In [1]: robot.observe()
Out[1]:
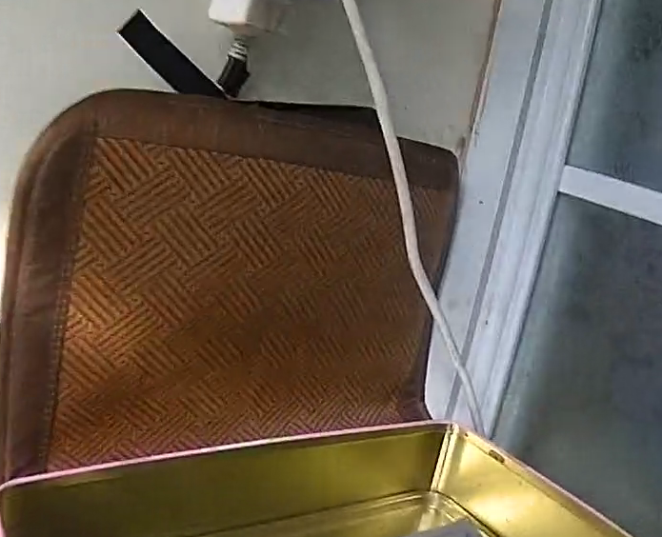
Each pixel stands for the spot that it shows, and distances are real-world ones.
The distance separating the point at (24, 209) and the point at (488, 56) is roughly 405 mm.
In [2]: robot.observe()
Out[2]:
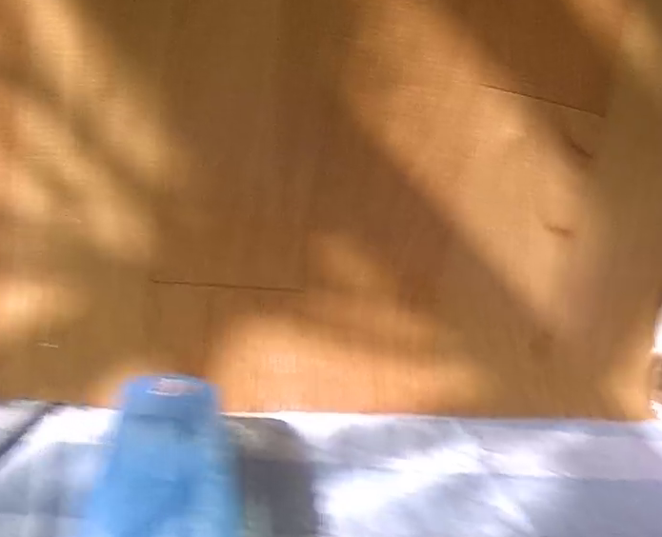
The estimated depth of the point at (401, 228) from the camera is 444 mm.
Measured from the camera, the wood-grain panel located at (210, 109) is 404 mm away.
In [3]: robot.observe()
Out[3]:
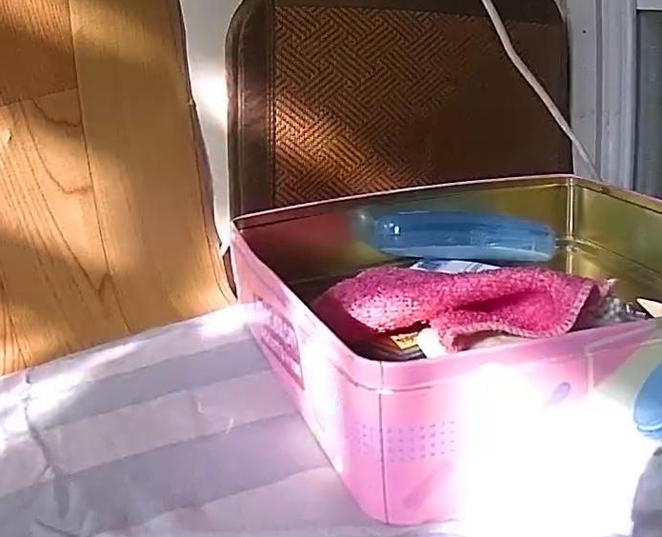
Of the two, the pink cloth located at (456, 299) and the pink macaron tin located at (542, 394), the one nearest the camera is the pink macaron tin.
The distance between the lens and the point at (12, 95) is 509 mm.
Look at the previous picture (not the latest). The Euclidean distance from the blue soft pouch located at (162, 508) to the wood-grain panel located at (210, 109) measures 247 mm.
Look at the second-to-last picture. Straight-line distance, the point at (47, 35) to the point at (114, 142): 77 mm.
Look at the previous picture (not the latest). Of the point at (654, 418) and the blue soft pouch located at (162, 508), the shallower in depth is the blue soft pouch located at (162, 508).
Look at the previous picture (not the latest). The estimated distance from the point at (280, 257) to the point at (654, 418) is 304 mm.
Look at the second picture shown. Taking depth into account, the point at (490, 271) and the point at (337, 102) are 149 mm apart.
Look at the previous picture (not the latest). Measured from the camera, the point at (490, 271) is 463 mm away.
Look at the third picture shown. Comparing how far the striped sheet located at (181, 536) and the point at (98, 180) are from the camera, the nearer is the striped sheet located at (181, 536).
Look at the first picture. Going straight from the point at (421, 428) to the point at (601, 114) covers 289 mm.
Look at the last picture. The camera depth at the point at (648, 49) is 654 mm.
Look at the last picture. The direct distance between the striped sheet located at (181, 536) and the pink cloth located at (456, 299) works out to 189 mm.
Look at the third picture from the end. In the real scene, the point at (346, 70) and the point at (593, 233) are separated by 229 mm, point to point.
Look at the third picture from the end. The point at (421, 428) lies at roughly 459 mm from the camera.
